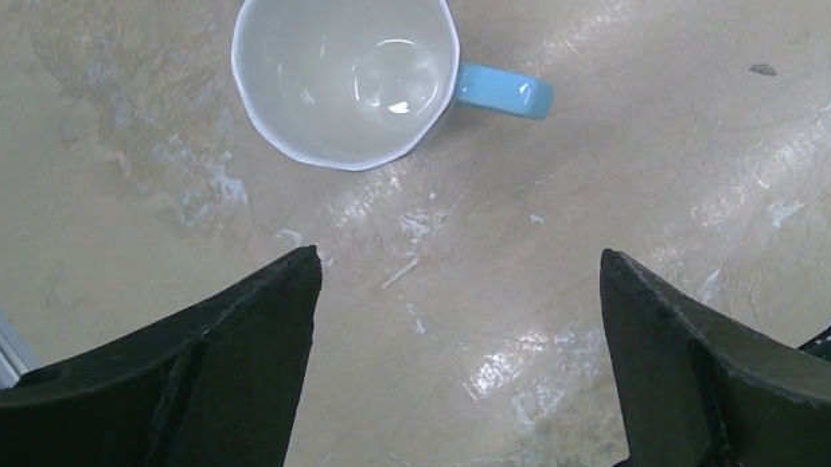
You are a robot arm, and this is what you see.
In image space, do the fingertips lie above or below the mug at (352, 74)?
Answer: Below.
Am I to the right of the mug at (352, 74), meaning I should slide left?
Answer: Yep.
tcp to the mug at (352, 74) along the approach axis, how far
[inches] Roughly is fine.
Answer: 6 in.
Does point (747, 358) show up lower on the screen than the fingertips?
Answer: Yep.
